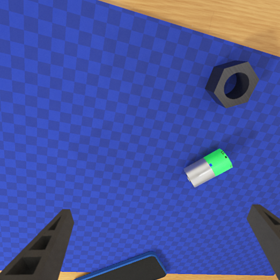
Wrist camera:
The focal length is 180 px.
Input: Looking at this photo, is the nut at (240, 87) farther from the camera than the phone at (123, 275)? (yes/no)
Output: No.
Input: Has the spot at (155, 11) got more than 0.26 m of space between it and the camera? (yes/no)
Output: No.
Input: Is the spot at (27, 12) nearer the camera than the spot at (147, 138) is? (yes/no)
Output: Yes.
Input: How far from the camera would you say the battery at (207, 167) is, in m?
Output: 0.213
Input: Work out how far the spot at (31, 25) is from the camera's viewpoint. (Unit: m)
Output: 0.152
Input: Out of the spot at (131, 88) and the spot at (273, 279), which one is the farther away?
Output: spot at (273, 279)
